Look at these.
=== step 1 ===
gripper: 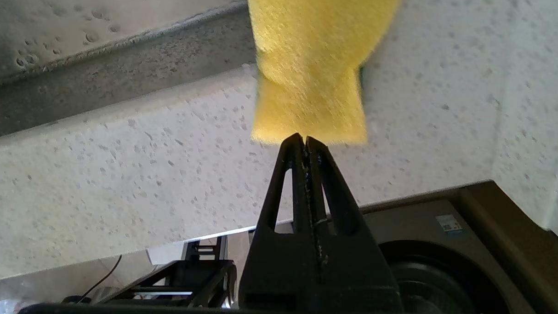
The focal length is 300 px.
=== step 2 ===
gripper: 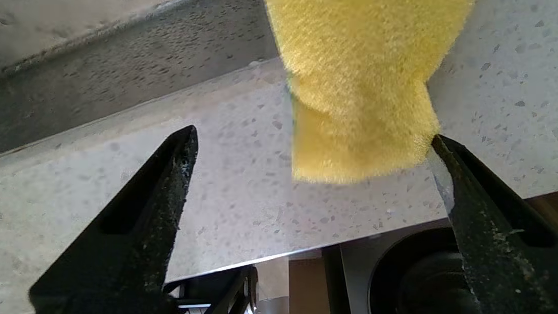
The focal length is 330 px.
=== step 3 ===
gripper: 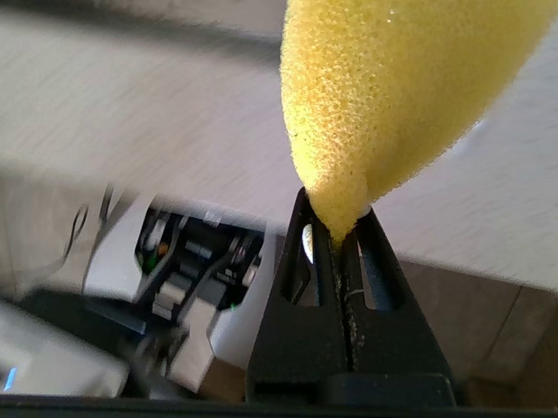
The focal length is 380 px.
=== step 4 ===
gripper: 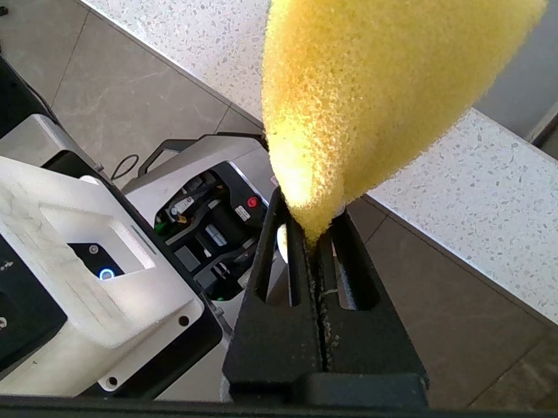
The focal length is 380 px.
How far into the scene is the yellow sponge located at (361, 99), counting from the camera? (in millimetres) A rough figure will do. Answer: Approximately 84mm.
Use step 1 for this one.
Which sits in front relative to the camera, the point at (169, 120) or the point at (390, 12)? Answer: The closer one is the point at (390, 12).
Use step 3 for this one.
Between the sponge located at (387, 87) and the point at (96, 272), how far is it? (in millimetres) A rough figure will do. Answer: Roughly 1494mm in a straight line.
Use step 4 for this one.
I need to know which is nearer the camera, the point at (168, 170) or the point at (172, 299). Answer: The point at (172, 299) sits closer.
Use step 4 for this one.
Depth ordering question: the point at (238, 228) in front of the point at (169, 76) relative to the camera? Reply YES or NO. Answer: YES
